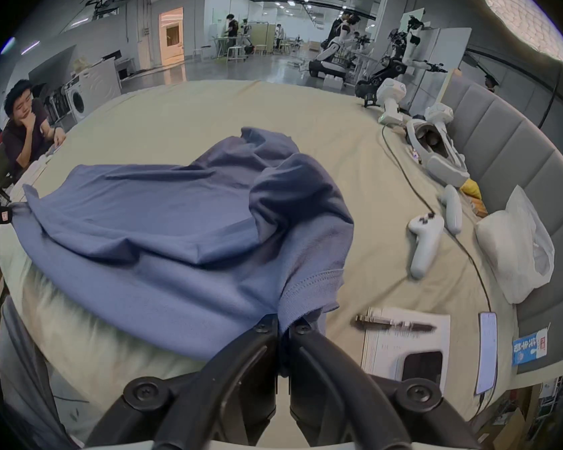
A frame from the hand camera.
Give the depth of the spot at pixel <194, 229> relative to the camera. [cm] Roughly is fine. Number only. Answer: 23
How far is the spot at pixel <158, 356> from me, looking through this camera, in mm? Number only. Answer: 147
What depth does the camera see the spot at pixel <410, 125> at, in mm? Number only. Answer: 481
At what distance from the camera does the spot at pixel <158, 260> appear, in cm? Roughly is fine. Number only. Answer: 19
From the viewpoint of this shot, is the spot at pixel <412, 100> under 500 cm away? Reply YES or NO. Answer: YES
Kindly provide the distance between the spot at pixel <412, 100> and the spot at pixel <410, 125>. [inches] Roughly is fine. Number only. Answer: 117
